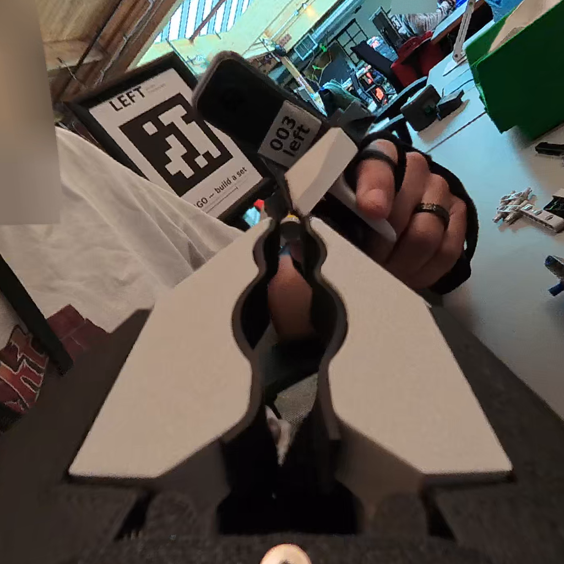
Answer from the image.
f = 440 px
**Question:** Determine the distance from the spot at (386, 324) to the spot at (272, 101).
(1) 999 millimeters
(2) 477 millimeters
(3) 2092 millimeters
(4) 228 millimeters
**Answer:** (4) 228 millimeters

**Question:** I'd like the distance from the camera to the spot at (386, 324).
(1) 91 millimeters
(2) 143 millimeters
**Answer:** (1) 91 millimeters

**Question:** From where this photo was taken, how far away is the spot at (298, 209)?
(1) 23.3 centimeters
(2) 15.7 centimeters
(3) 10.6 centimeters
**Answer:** (2) 15.7 centimeters

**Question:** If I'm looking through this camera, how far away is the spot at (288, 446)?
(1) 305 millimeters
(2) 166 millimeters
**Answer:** (1) 305 millimeters

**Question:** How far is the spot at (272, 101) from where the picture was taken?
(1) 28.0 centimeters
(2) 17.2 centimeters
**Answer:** (1) 28.0 centimeters

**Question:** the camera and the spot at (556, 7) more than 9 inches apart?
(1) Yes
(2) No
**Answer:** (1) Yes

